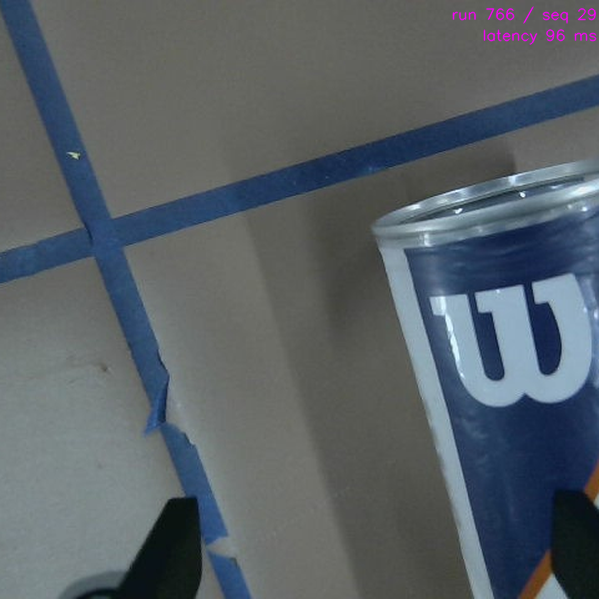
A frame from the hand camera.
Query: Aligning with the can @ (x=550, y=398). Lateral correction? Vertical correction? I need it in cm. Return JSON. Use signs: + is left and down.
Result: {"left_cm": -4.4, "down_cm": -3.5}
